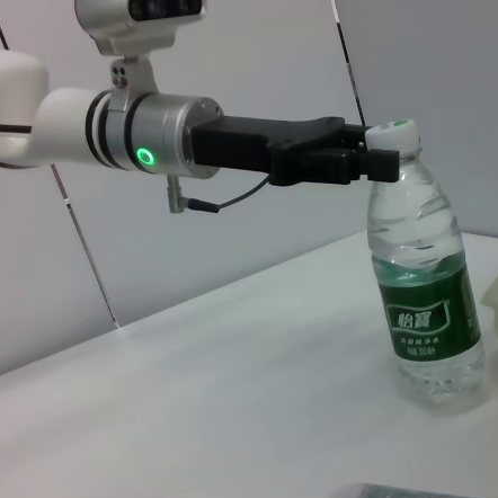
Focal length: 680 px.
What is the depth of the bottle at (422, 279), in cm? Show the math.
True span ≈ 19.0 cm
Opposite edges: (391, 123), (447, 402)
Span in the image = √((447 − 391)² + (402 − 123)²) = 285 px
Depth = focal length × true span ÷ span in the image = 680 × 19.0 ÷ 285 = 45.3 cm
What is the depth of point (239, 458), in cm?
48.6
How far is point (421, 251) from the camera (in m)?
0.432
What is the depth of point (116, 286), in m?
0.869
